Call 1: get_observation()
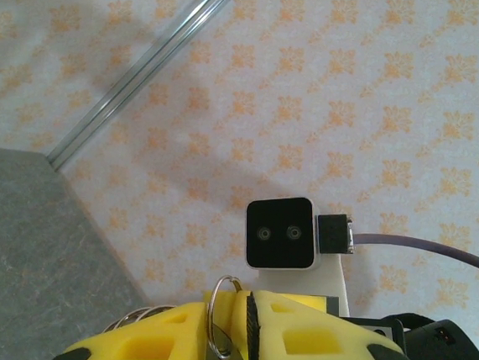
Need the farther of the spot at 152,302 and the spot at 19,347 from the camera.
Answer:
the spot at 152,302
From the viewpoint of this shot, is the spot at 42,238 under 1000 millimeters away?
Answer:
yes
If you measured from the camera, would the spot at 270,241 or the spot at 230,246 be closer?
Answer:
the spot at 270,241
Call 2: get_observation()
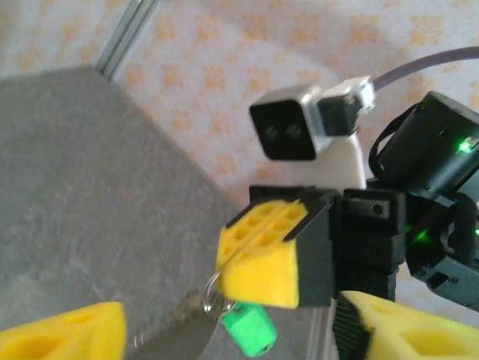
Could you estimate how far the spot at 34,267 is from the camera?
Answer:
377 millimeters
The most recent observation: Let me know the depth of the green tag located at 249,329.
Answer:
176 millimeters
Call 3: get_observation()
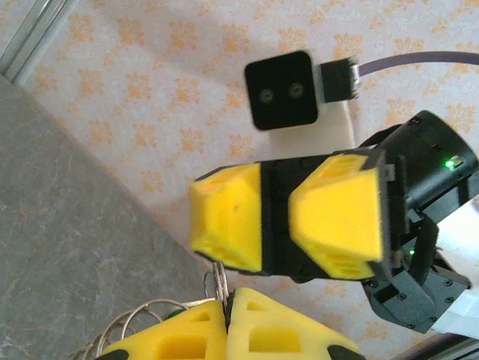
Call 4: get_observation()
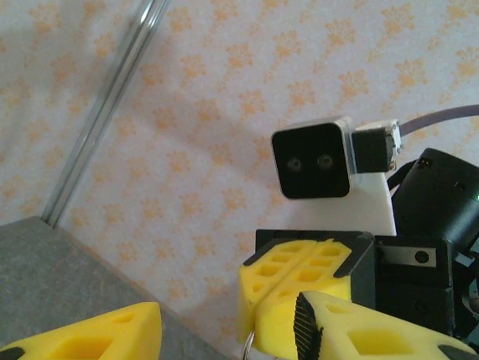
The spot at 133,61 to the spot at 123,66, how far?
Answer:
22 millimeters
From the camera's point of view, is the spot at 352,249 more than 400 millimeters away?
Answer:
no
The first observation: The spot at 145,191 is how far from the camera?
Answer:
710 millimeters
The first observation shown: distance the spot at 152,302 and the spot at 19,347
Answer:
316 millimeters
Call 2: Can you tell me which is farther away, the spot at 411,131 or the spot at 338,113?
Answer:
the spot at 411,131
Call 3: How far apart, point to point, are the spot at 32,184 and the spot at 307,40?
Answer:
498 millimeters
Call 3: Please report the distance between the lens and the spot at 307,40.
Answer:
569 millimeters
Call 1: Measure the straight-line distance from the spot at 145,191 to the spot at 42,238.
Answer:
224 millimeters
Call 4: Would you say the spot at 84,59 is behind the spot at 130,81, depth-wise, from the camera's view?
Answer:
no
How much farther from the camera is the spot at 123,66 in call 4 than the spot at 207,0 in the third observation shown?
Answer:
123 millimeters
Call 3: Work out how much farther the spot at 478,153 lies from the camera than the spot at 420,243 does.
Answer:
350 millimeters
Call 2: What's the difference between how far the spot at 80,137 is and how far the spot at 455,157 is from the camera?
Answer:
327 millimeters
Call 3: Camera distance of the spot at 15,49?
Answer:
598 millimeters
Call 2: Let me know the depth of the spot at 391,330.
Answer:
70 millimeters
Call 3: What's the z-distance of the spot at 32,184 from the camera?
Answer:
475 millimeters
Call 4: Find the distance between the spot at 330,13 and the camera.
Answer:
618 millimeters
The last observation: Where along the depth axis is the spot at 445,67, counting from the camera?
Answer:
590 millimeters
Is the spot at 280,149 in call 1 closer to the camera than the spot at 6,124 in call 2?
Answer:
no
